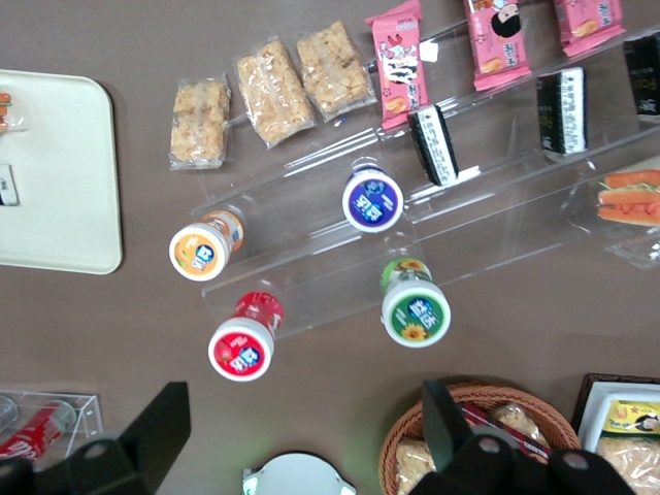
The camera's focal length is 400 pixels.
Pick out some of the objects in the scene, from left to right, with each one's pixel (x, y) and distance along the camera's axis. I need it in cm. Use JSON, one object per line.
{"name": "black snack package", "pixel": [8, 196], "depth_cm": 53.5}
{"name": "white tray", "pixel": [66, 218], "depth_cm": 55.7}
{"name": "clear acrylic display stand", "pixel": [88, 426], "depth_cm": 65.2}
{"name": "pink snack package", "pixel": [395, 32], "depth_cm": 41.2}
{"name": "black snack package", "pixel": [432, 141], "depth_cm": 36.8}
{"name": "pink snack package", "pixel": [494, 26], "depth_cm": 40.5}
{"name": "brown wicker basket", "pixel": [557, 431], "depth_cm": 56.1}
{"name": "black snack package", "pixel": [561, 95], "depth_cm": 35.0}
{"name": "wrapped sandwich", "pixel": [632, 195], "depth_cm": 33.7}

